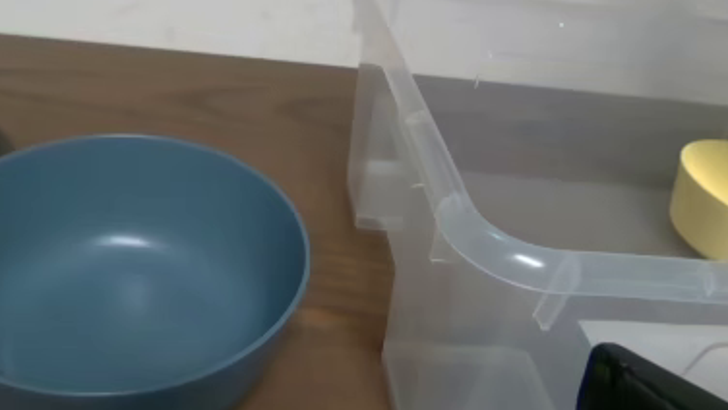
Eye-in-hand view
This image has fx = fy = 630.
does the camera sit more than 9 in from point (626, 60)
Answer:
Yes
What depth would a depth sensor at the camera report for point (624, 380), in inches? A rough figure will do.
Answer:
Its depth is about 4 in.
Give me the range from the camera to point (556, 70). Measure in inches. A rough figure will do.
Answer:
It's about 17 in away.
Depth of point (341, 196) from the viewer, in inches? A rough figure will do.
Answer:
The camera is 17 in from point (341, 196).
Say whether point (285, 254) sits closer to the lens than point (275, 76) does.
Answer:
Yes
